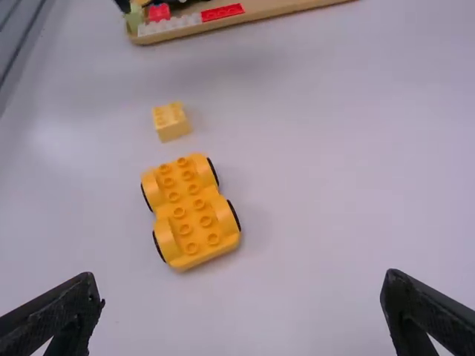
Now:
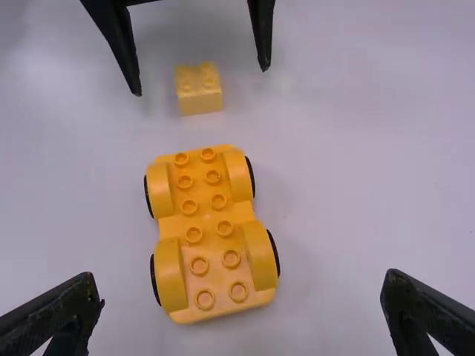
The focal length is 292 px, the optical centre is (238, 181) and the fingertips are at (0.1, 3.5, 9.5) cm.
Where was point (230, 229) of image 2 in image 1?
[203, 204]
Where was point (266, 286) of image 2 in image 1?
[231, 233]
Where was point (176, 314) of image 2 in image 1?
[173, 261]
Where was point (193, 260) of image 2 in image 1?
[180, 228]
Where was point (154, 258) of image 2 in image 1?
[155, 232]
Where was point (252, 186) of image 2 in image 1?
[214, 175]
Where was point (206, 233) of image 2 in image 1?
[187, 209]
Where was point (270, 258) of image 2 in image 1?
[230, 215]
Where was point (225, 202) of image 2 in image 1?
[197, 188]
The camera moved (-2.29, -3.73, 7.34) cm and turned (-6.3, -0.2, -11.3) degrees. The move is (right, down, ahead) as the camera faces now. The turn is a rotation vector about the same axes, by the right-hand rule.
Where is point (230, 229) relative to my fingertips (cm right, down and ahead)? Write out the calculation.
Match in image 1: (203, 204)
Lens distortion: small
Without the rotation = (203, 204) rotated by (6.3, 0.2, 11.3) degrees = (203, 165)
Disparity in y = 165 - 229 = -64 px
Pixels from centre = 165 - 181 = -16 px
Depth = (focal length * move down - pixels from centre * move ahead) / disparity = (292 * (-3.73) - (-16) * 7.34) / (-64) = (-1089.16 - (-117.44)) / (-64) = -971.72 / (-64) = 15.2 cm
Right of the camera = (x - centre x) * depth / focal length = (230 - 238) * 15.2 / 292 = -0.4 cm
Down from the camera = (y - centre y) * depth / focal length = (229 - 181) * 15.2 / 292 = 2.5 cm
From the fingertips = (right, down, depth) - fingertips = (-0.4, 2.5, 15.2) - (0.1, 3.5, 9.5) = (-0.5, -1.0, 5.7) cm
Would closing now pinch that exact spot? no
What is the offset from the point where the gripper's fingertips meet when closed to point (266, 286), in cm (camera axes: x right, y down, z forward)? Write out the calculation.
Match in image 1: (231, 233)
Lens distortion: small
Without the rotation = (231, 233) rotated by (6.3, 0.2, 11.3) degrees = (225, 198)
Disparity in y = 198 - 286 = -88 px
Pixels from centre = 198 - 181 = 17 px
Depth = (focal length * move down - pixels from centre * move ahead) / disparity = (292 * (-3.73) - 17 * 7.34) / (-88) = (-1089.16 - 124.78) / (-88) = -1213.94 / (-88) = 13.8 cm
Right of the camera = (x - centre x) * depth / focal length = (266 - 238) * 13.8 / 292 = 1.3 cm
Down from the camera = (y - centre y) * depth / focal length = (286 - 181) * 13.8 / 292 = 5.0 cm
From the fingertips = (right, down, depth) - fingertips = (1.3, 5.0, 13.8) - (0.1, 3.5, 9.5) = (1.2, 1.5, 4.3) cm
Would closing now pinch that exact spot? no
